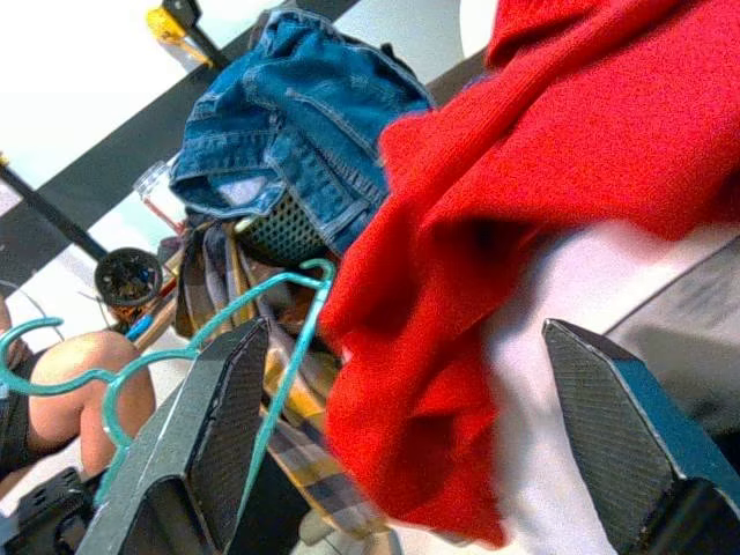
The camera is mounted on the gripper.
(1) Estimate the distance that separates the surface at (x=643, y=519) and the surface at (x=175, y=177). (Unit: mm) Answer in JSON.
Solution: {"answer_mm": 575}
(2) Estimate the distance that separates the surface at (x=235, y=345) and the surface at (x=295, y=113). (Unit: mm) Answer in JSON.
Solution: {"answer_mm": 449}
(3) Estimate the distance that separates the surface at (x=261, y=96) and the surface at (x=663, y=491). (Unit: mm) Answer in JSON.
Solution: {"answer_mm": 516}
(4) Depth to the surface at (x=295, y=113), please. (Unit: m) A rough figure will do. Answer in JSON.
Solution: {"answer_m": 0.50}
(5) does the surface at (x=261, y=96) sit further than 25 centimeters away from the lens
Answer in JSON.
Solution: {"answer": true}
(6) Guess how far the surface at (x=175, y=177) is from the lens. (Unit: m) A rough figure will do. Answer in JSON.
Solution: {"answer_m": 0.56}
